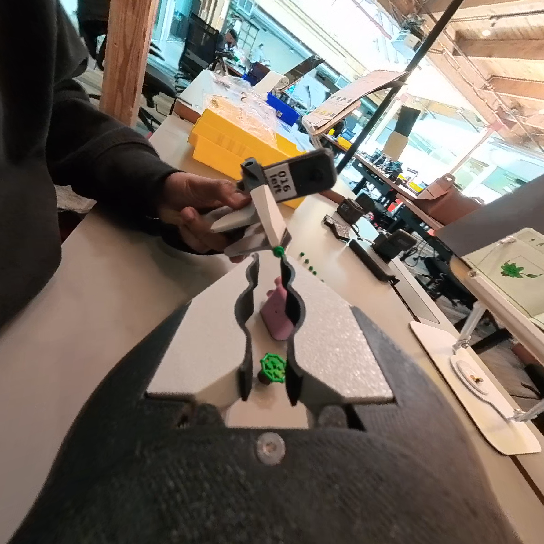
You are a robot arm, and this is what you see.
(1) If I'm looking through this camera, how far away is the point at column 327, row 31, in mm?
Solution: 5131 mm or so.
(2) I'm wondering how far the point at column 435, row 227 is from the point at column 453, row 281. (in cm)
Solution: Approximately 45.0 cm.
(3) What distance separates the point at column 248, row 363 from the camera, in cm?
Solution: Roughly 7.2 cm from the viewpoint.
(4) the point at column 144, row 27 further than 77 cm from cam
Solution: yep
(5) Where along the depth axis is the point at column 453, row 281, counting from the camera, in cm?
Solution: Roughly 170.9 cm.
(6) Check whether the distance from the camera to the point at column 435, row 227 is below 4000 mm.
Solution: yep
